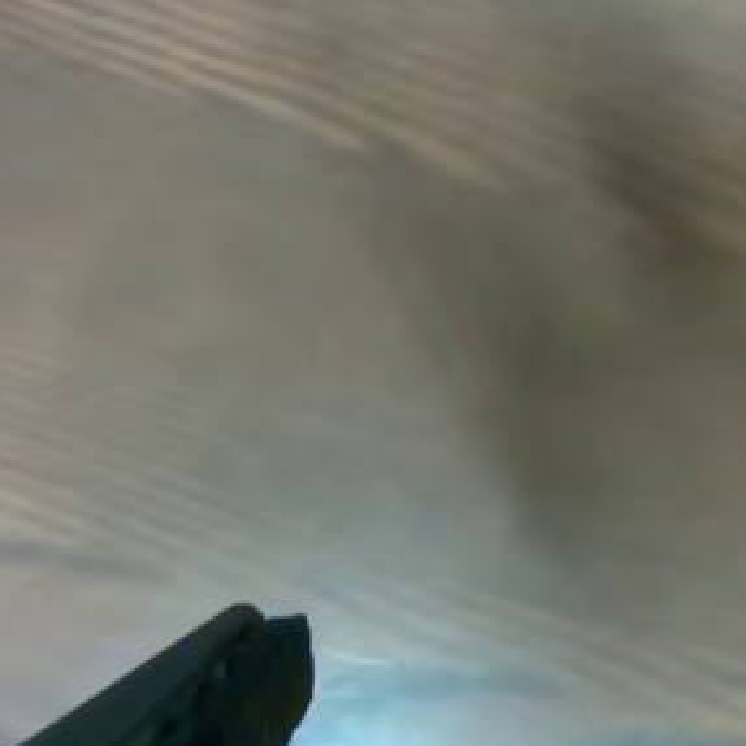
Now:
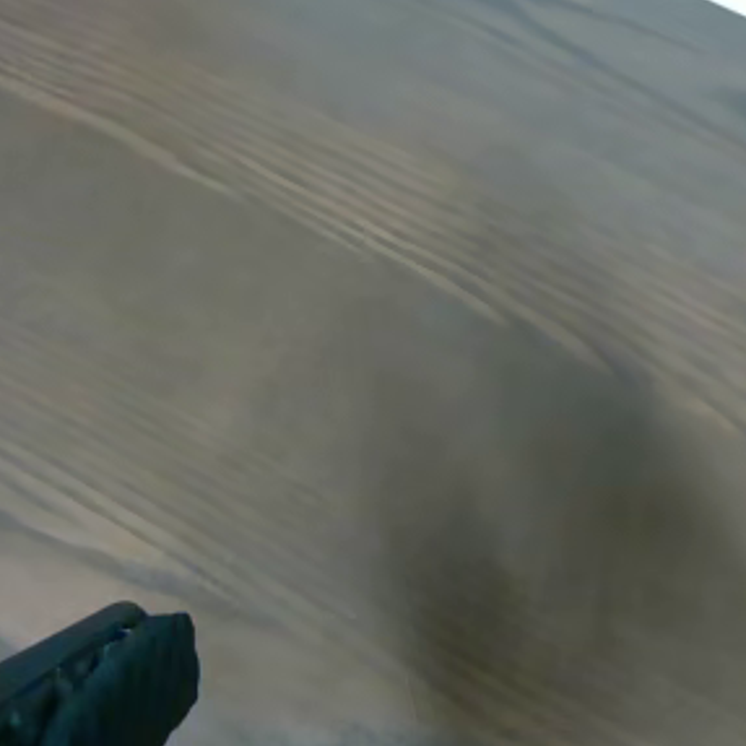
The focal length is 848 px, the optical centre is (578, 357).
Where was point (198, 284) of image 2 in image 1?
out of view
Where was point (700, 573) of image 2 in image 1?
[642, 425]
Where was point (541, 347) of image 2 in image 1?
[420, 173]
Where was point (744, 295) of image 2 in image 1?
[676, 52]
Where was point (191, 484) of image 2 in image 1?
[23, 429]
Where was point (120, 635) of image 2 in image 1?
on the gripper
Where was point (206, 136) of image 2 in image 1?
out of view
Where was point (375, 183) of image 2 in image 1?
out of view
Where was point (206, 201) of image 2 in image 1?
out of view
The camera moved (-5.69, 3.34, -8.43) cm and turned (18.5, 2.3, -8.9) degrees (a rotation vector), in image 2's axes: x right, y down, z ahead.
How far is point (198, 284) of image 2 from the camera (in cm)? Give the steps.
Match in image 1: out of view, so can't triangulate
Depth by eye ≈ 41.5 cm
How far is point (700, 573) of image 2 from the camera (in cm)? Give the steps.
Match in image 1: (642, 425)
Lens distortion: small
With the camera's turn undone = (642, 425) rotated by (-18.5, -2.3, 8.9) degrees = (577, 724)
Parallax in y = 724 - 573 = 151 px
Pixels from centre = 724 - 357 = 367 px
Depth = (focal length × move down - pixels from centre × move ahead) / parallax = (848 × 3.34 - 367 × (-8.43)) / 151 = (2832.32 - (-3093.81)) / 151 = 5926.13 / 151 = 39.2 cm
